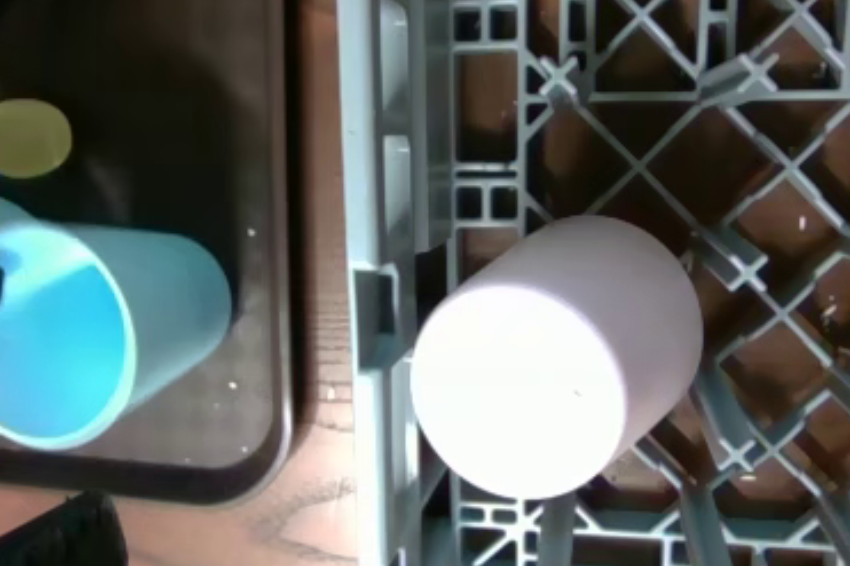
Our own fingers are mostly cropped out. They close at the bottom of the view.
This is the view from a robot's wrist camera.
Prompt: What about the blue cup near (97, 342), within 100 mm of the jaw tips? (yes/no)
Response: No.

